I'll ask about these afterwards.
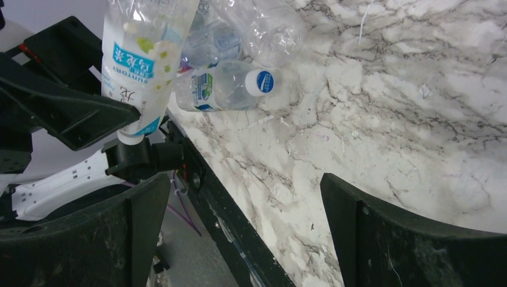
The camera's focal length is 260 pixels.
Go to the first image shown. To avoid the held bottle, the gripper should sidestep right.
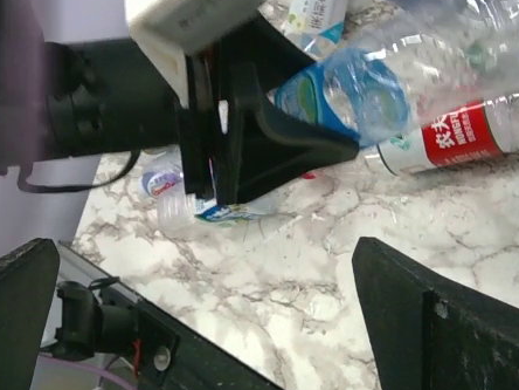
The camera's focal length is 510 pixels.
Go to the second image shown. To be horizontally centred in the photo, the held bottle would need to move left.
